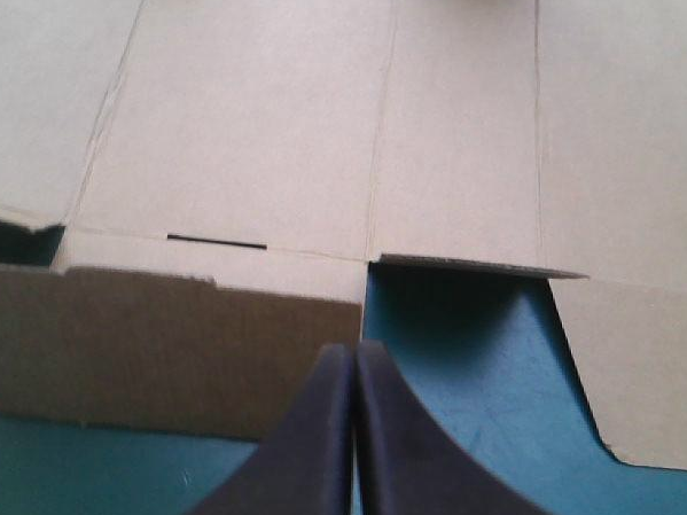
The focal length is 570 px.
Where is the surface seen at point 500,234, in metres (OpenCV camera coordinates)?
(0.097, -0.014, 0.348)

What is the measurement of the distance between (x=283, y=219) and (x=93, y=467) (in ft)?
0.53

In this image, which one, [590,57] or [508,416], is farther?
[590,57]

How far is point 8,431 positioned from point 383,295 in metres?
0.20

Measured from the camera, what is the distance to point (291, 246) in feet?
1.10

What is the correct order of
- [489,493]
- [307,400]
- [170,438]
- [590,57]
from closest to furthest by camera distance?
[489,493], [307,400], [170,438], [590,57]

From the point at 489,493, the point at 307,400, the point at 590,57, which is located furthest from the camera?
the point at 590,57

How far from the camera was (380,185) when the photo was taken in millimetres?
359

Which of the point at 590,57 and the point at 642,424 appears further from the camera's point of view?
the point at 590,57

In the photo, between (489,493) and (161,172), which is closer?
(489,493)

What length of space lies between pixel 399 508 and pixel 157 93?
36.8 cm

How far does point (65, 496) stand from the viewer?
272mm

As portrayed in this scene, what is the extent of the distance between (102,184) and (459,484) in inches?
12.89

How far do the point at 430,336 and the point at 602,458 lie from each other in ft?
0.34

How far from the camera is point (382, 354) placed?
0.361 feet

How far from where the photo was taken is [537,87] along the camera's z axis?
15.99 inches

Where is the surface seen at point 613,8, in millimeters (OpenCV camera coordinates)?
(214, -198, 446)

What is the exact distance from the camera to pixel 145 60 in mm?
391

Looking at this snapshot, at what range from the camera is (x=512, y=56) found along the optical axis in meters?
0.42

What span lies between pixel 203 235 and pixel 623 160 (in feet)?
0.92

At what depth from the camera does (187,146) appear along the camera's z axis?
14.25 inches

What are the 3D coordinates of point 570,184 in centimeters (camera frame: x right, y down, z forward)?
(14.9, -4.8, 37.2)

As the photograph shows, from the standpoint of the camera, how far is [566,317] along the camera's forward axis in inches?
12.90
